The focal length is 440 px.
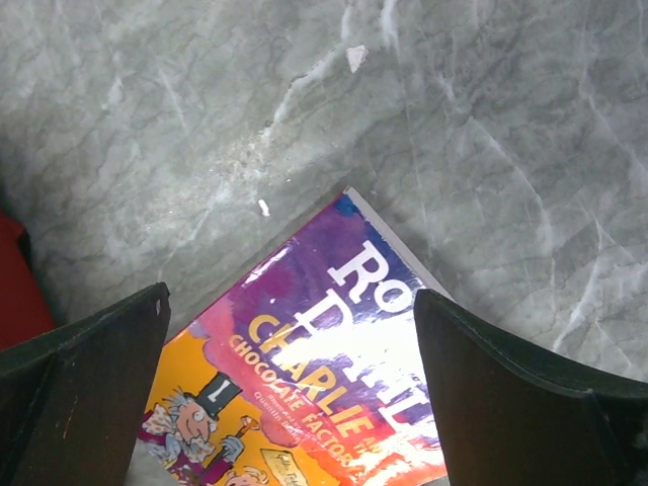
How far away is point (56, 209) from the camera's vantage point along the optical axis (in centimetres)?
22.3

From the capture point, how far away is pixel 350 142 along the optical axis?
7.14 inches

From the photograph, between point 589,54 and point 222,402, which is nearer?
point 589,54

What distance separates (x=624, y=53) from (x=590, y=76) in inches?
0.46

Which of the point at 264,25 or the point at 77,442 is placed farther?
the point at 264,25

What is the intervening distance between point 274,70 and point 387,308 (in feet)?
0.36

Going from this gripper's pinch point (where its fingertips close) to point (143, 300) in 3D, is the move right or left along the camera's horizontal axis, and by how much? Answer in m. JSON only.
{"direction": "left", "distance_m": 0.041}

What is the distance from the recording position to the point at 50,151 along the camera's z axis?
210mm

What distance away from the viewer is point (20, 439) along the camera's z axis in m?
0.07

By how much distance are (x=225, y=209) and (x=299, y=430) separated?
4.62 inches

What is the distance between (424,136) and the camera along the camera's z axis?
0.17 metres

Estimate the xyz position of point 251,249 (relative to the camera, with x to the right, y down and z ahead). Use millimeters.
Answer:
(-35, 3, 209)

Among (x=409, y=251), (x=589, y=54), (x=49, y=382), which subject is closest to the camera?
(x=49, y=382)

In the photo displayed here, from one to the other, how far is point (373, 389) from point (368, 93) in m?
0.13

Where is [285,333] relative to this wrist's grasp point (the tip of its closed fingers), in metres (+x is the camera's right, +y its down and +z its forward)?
(-0.007, 0.024, 0.056)

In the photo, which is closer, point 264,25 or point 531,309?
point 264,25

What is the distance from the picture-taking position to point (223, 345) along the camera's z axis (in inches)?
8.52

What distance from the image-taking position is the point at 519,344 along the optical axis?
0.10 m

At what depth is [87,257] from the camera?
0.756 feet

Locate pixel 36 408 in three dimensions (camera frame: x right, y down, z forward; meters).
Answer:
(-0.051, 0.029, 0.075)

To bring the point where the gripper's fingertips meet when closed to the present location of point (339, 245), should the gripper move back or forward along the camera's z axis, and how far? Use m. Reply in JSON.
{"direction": "forward", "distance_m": 0.036}

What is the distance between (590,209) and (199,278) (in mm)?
177

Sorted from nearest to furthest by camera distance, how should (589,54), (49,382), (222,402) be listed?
(49,382)
(589,54)
(222,402)

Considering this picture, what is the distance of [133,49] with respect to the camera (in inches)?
7.23

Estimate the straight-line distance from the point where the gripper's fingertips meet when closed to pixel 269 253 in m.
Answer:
0.06

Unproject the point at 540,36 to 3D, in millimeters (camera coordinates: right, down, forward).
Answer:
(76, -72, 156)

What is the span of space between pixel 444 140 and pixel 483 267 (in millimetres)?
58
